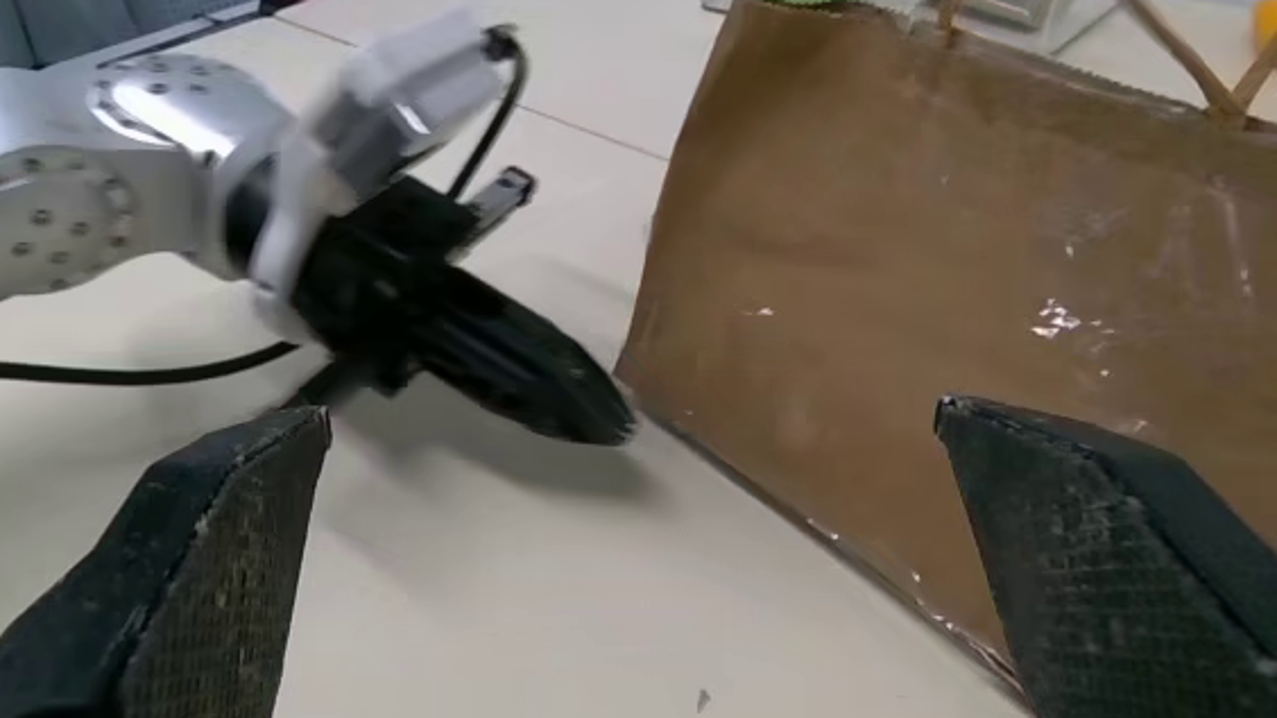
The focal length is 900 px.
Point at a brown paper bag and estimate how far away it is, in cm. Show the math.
Location: (911, 216)
Endpoints: (903, 592), (1058, 66)
Size in pixels = sqrt((1058 - 903)**2 + (592 - 66)**2) = 548 px
Physical size ~ 14.1 cm
Distance from the camera = focal length * physical size / size in pixels = 900 * 14.1 / 548 = 23.2 cm
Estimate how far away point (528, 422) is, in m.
0.261
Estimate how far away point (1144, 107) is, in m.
0.201
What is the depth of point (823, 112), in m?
0.256
